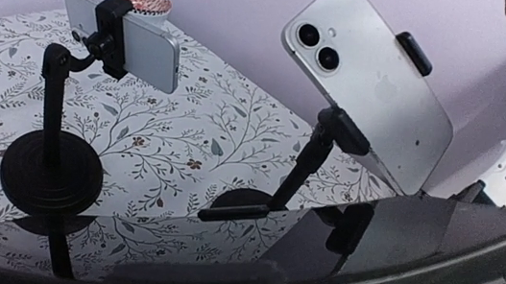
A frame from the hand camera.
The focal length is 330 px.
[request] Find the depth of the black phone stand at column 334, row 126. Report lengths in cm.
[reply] 19.4
